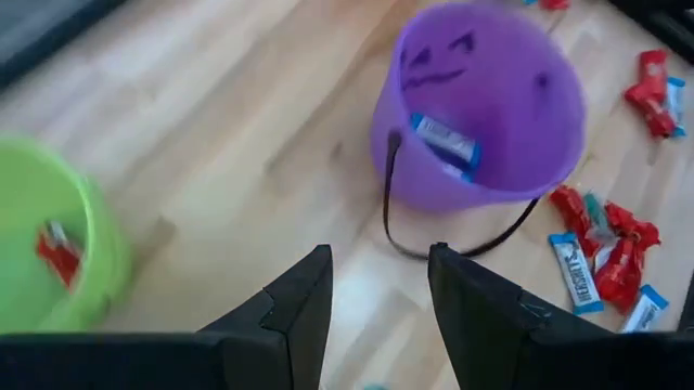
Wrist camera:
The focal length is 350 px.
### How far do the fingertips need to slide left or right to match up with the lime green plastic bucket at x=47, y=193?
left by 25.3 cm

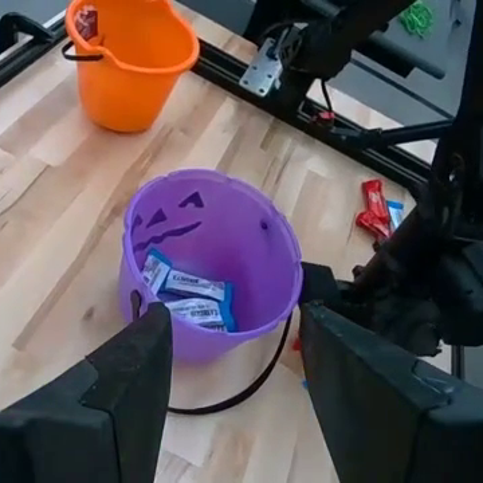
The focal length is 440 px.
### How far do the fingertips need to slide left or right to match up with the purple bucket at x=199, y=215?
left by 1.0 cm

